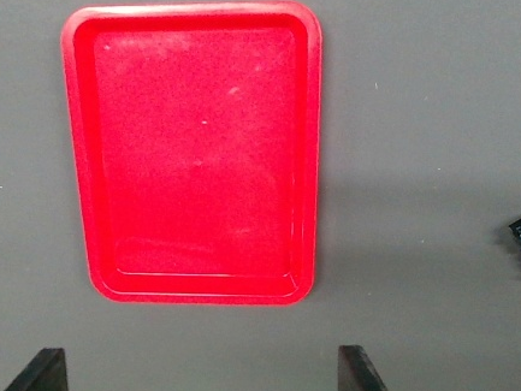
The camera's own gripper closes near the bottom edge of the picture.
Prompt: alignment move for the red tray near (196, 96)?
[1] left 0.031 metres; down 0.145 metres [2] left 0.031 metres; up 0.145 metres [3] right 0.031 metres; down 0.145 metres [4] right 0.031 metres; up 0.145 metres
Response: [2]

Prompt: Along the approach direction, how far is the red tray near (196, 96) past the fingertips?
[1] 0.745 metres [2] 0.517 metres [3] 0.359 metres
Response: [3]

